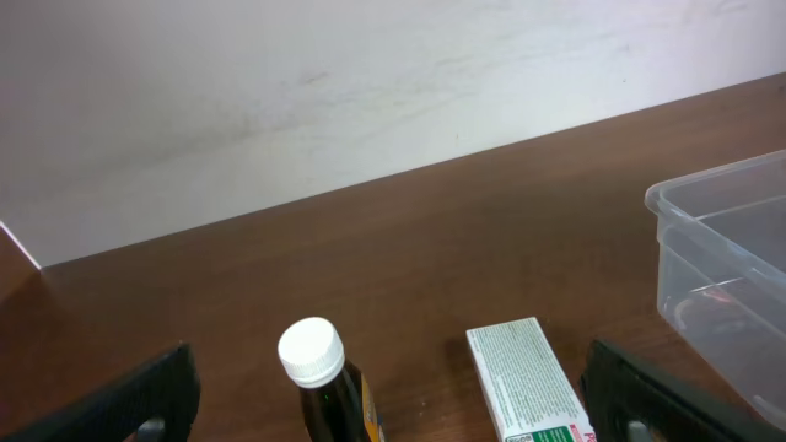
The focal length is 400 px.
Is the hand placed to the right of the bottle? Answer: Yes.
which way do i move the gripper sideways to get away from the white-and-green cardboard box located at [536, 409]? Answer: left
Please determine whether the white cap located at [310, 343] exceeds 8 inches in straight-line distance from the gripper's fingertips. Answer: No.
